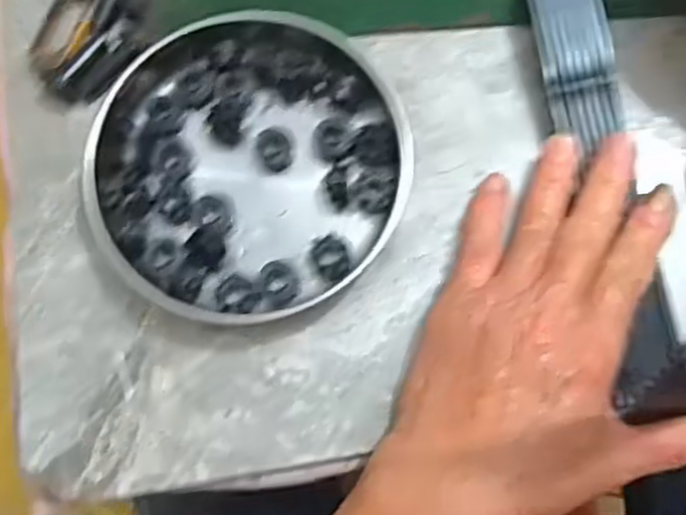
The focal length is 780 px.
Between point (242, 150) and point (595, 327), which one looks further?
point (242, 150)

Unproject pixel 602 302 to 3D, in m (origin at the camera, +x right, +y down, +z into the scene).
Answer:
(0.106, 0.018, 0.315)

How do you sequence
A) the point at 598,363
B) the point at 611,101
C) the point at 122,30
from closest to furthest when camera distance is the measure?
the point at 598,363 < the point at 611,101 < the point at 122,30

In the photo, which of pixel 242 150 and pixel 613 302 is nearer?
pixel 613 302

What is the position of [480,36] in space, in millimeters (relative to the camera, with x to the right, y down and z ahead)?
(67, -108, 374)

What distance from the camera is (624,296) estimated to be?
314mm

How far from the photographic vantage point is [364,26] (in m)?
0.38

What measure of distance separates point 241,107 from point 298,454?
164 millimetres

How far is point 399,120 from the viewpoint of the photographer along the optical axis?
0.34 meters

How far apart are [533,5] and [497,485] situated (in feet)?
0.70

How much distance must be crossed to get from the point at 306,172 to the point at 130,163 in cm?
8.1

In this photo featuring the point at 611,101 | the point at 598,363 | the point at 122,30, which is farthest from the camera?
the point at 122,30

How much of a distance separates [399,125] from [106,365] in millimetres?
170

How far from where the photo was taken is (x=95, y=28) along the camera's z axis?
1.267ft

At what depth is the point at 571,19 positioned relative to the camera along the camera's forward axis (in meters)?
0.35

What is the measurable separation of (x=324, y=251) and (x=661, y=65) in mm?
191

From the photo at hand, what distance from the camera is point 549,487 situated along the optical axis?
30.1 centimetres

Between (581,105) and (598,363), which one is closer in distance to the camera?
(598,363)

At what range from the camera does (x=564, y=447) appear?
0.30 metres

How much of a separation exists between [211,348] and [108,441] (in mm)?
60

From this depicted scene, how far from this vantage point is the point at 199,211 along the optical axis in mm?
358

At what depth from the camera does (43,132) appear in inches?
15.09

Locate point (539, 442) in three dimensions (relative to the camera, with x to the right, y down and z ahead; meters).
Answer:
(0.075, 0.070, 0.298)
